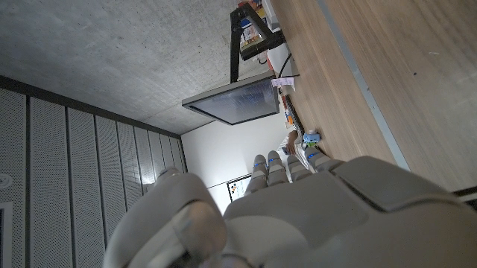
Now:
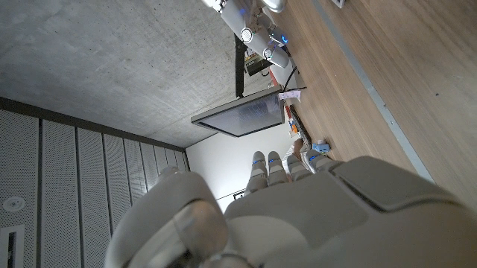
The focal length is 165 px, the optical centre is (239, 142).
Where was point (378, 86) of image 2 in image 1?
[362, 69]
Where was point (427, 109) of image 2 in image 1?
[405, 90]
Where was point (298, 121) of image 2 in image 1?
[292, 111]
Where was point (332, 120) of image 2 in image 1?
[321, 108]
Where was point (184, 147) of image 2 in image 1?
[179, 134]
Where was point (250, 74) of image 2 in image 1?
[245, 58]
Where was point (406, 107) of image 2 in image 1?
[387, 90]
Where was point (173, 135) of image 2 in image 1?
[168, 121]
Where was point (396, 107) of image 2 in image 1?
[378, 90]
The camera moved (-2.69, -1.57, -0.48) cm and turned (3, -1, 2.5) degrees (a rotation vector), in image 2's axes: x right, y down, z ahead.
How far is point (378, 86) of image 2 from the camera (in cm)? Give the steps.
Same point in image 1: (362, 69)
Lens distortion: small, but non-square pixels can throw off triangulation
Estimated depth ≈ 23.7 cm
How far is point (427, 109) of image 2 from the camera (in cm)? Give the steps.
Same point in image 1: (405, 90)
Lens distortion: small
Without the rotation = (405, 90) rotated by (-3, 1, -2.5) degrees = (406, 91)
Parallax in x = 406 - 427 = -21 px
Pixels from centre = 406 - 239 = 167 px
Depth = (focal length × move right - pixels from centre × move ahead) / parallax = (165 × (-2.69) - 167 × (-0.48)) / (-21) = (-443.85 - (-80.16)) / (-21) = -363.69 / (-21) = 17.3 cm
